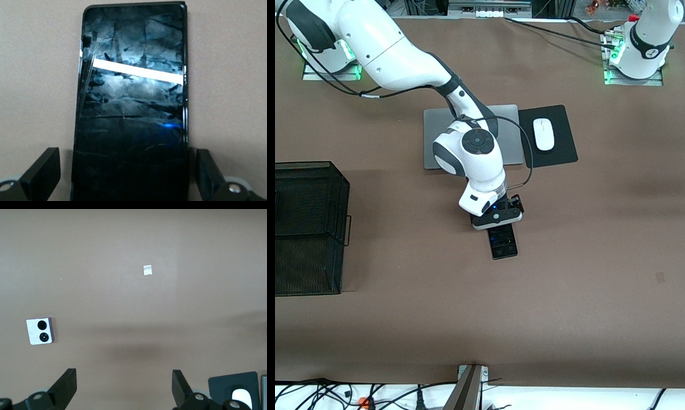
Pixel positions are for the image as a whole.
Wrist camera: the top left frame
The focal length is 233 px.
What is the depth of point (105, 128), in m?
0.147
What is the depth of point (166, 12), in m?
0.155
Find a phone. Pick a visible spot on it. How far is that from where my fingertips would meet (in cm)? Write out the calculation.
Where the fingertips would meet: at (130, 154), depth ≈ 16.4 cm
Phone: at (131, 94), depth ≈ 14.9 cm
Forward = object depth - fingertip depth = 14.9 - 16.4 = -1.5 cm
Right of the fingertips ≈ 0.2 cm
Down from the fingertips ≈ -4.4 cm
Distance = √(forward² + right² + down²) = √((-1.5)² + 0.2² + (-4.4)²) = 4.7 cm
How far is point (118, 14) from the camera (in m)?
0.159
